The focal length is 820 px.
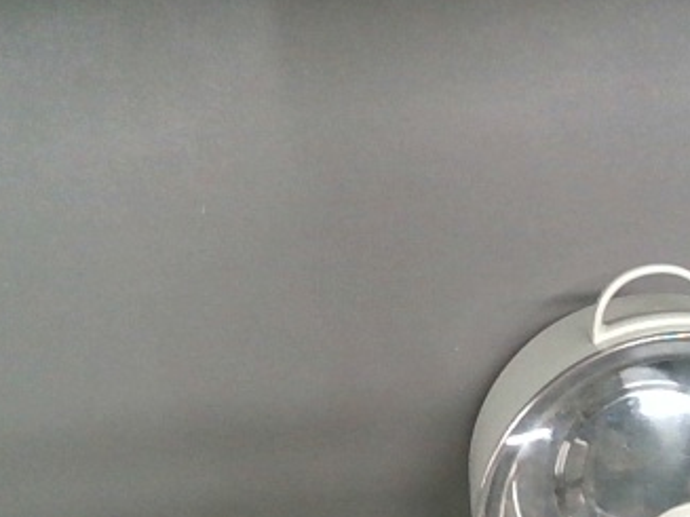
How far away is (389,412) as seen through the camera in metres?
0.582

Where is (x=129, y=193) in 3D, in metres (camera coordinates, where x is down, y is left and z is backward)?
(-0.044, 0.146, -0.594)

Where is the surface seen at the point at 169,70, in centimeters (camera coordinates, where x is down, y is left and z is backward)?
(-12.5, 11.5, -58.1)

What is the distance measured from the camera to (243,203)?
58.2 cm

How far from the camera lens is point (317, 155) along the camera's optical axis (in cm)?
57.1

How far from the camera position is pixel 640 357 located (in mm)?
431

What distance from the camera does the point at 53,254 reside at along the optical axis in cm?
60.7

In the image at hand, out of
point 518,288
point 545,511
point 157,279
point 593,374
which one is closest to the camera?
point 593,374

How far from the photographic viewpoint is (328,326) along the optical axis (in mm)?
582

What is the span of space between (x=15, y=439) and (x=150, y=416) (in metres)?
0.103

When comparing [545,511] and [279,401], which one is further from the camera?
[279,401]

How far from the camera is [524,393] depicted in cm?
45.7

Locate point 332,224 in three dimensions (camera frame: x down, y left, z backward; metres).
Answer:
(-0.023, 0.007, -0.574)

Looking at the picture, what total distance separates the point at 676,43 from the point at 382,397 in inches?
12.39

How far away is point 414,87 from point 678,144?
0.182m

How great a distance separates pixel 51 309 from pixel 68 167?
10.1 cm

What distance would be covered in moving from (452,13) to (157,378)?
32.7 centimetres

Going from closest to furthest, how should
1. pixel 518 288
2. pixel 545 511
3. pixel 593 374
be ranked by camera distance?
1. pixel 593 374
2. pixel 545 511
3. pixel 518 288

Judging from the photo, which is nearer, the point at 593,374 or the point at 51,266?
the point at 593,374

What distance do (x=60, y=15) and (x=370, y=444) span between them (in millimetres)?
360

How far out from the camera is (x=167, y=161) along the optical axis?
588mm

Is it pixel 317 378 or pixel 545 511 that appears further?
pixel 317 378

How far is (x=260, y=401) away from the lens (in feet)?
1.954
